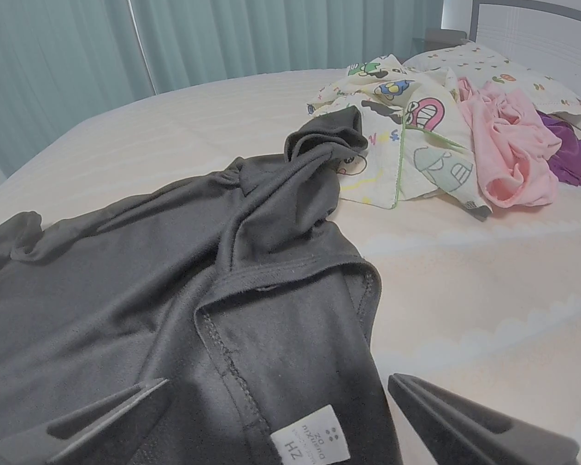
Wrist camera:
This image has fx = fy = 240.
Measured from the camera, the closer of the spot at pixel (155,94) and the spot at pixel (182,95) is the spot at pixel (182,95).
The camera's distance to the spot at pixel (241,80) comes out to 85.2 centimetres.
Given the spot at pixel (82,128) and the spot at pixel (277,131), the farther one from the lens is the spot at pixel (82,128).
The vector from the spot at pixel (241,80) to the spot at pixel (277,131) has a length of 71.5 centimetres.
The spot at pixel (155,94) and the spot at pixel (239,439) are 163.0 centimetres apart.
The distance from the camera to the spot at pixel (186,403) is 8.1 centimetres.
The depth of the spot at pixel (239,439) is 7.2 centimetres.
